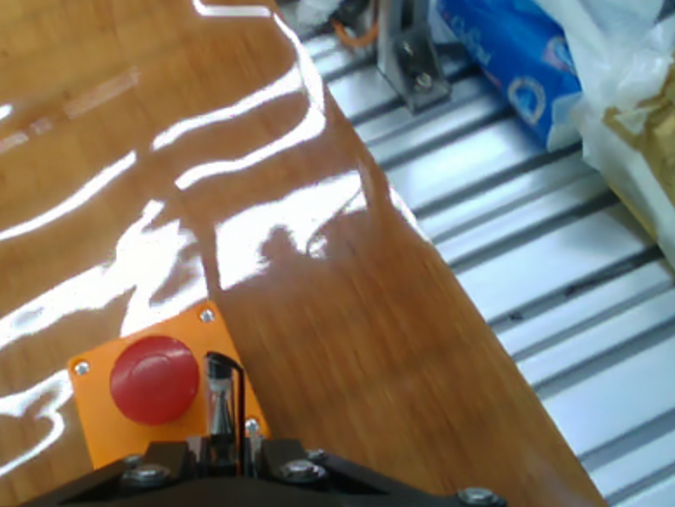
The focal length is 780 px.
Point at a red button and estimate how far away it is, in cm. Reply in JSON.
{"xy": [155, 373], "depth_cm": 34.0}
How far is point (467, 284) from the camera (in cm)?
44.0
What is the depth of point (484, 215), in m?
0.461
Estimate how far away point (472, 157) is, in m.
0.482
